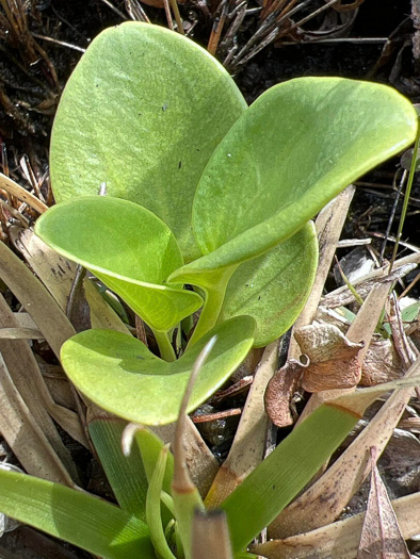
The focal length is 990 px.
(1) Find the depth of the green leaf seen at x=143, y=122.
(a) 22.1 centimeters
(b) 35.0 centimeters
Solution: a
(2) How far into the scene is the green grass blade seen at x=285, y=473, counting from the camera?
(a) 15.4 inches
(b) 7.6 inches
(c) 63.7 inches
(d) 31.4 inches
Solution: b
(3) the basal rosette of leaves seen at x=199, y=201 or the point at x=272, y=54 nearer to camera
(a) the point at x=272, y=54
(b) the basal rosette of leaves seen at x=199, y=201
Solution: b
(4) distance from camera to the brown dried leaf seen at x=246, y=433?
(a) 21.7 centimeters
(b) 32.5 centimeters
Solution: a
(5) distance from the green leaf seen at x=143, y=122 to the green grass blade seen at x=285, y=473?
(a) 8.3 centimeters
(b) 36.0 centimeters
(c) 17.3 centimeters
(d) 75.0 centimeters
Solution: a
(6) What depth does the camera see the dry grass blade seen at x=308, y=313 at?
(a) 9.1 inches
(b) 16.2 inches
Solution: a
